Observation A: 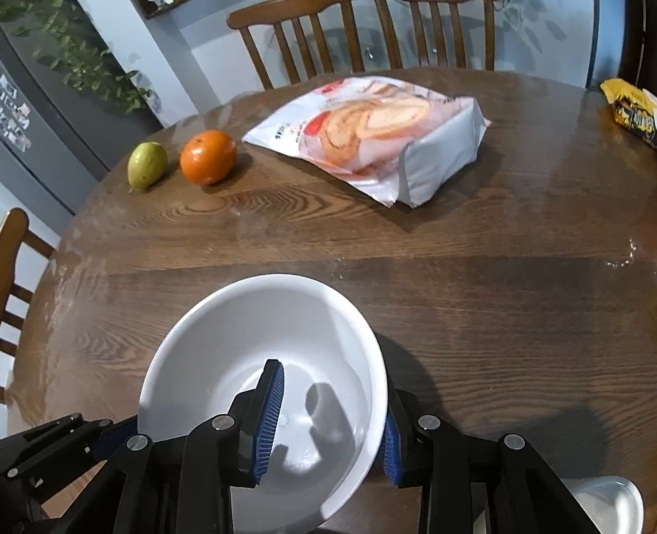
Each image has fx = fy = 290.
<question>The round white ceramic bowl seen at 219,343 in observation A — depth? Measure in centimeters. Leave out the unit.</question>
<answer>14.0</answer>
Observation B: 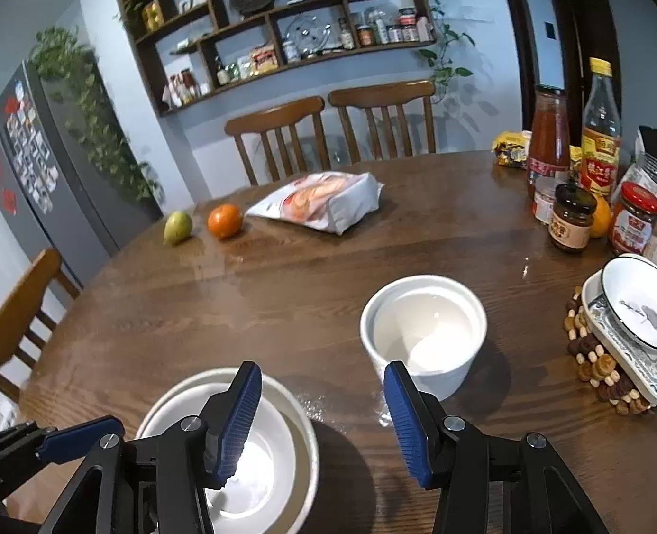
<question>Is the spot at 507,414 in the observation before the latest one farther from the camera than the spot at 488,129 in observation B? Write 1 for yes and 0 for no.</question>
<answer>0</answer>
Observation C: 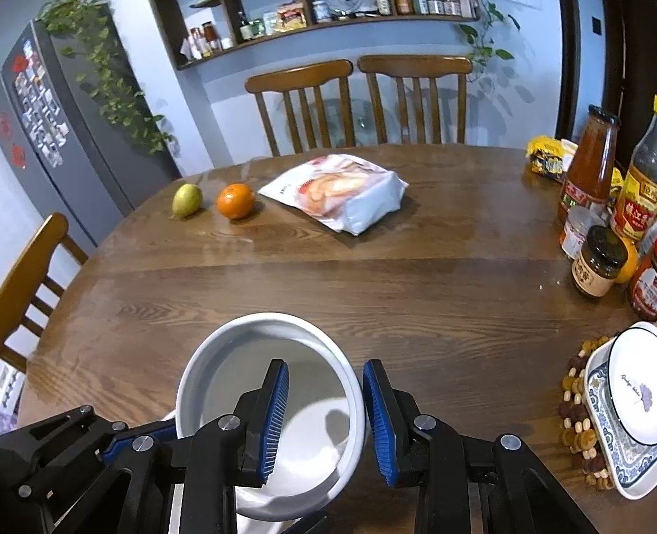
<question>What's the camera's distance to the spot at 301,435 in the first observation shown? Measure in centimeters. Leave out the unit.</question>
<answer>12.5</answer>
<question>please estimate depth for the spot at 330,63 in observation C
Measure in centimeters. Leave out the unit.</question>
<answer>89.4</answer>
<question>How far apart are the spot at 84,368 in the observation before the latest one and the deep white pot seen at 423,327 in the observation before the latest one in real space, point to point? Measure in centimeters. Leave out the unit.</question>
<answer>45.5</answer>
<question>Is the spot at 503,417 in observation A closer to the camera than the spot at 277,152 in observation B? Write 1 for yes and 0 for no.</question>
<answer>1</answer>
